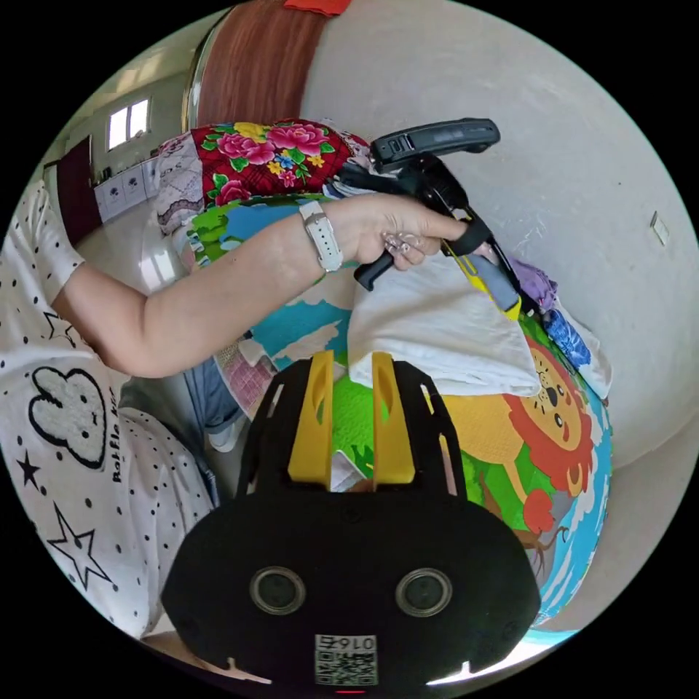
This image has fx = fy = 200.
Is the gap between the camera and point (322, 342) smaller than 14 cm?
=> No.
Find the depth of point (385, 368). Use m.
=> 0.101 m from the camera.
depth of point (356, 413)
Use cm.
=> The camera is 20.4 cm from point (356, 413).
